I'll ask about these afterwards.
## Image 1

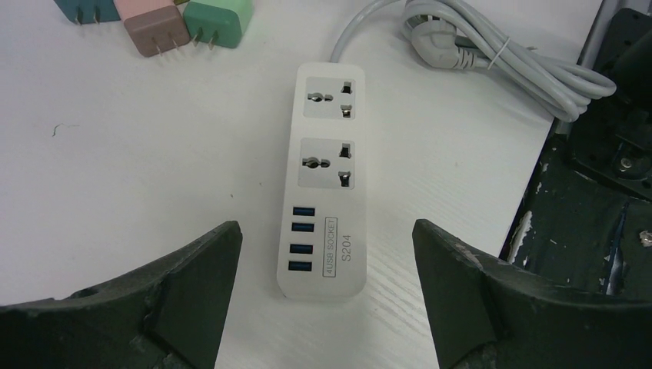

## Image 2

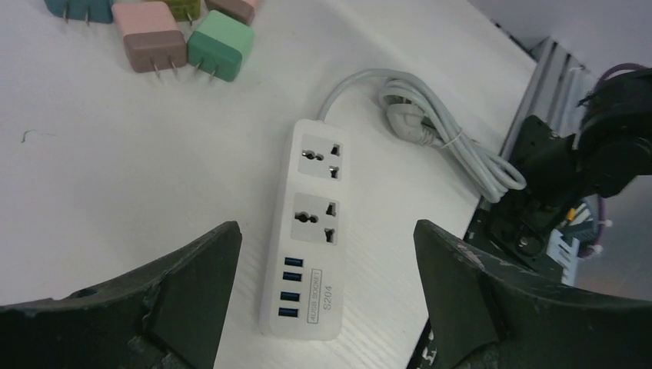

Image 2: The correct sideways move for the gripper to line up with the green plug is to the left.
